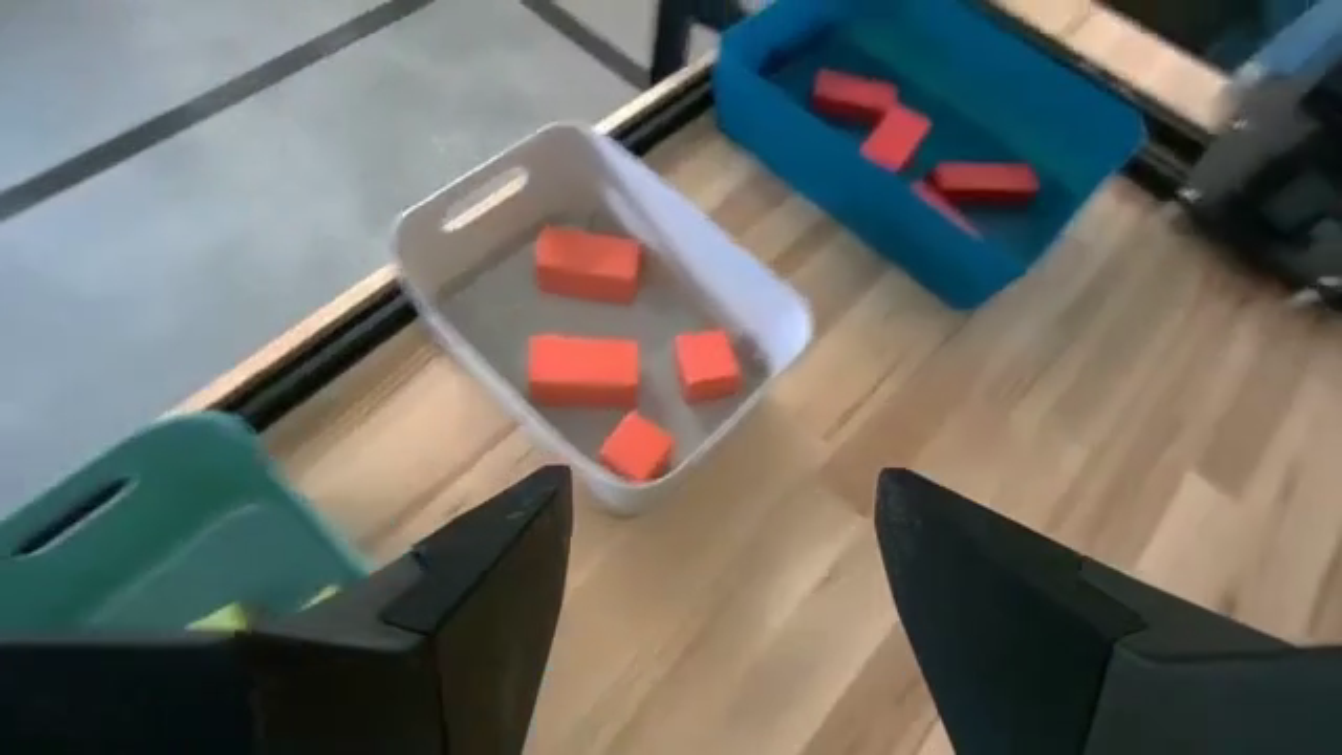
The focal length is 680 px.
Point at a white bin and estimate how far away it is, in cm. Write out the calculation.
Pixel: (567, 179)
Endpoints: (473, 172), (729, 428)
Span in the image = sqrt((729 - 473)^2 + (428 - 172)^2) = 362 px
True span: about 20.1 cm
Depth = focal length * true span / span in the image = 680 * 20.1 / 362 = 37.8 cm
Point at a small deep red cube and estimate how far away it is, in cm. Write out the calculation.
Pixel: (971, 181)
Endpoints: (931, 180), (1038, 185)
Span in the image = sqrt((1038 - 931)^2 + (185 - 180)^2) = 107 px
True span: about 7.9 cm
Depth = focal length * true span / span in the image = 680 * 7.9 / 107 = 50.2 cm
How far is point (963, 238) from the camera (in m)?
0.40
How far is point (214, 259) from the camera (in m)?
1.38
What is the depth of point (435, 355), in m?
0.40
